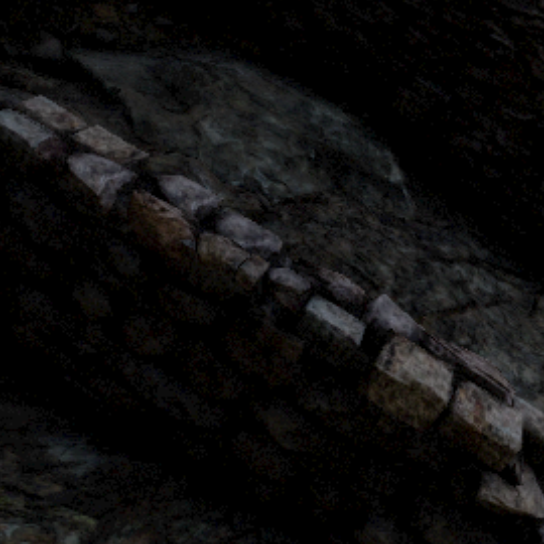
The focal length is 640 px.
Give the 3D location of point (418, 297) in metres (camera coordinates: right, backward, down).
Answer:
(0.80, -3.53, 0.11)

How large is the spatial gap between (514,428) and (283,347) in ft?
2.16

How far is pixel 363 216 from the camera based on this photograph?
4046 mm

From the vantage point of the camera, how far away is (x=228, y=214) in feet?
6.56

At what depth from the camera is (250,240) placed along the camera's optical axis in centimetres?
194

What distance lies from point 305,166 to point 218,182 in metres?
0.82

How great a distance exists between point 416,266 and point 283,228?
2.75 ft

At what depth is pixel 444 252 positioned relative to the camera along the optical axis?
13.4 feet

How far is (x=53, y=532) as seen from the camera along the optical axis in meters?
2.04

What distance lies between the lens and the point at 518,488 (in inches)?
72.8

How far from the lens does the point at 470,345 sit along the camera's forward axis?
3352mm

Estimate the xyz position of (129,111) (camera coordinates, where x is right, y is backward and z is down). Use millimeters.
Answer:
(-847, -3827, -987)

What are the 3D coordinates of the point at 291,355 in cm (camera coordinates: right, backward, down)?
(6, -192, 22)

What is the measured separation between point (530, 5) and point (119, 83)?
112 inches

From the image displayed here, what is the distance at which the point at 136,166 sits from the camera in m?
2.04

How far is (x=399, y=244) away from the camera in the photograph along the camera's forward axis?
393cm
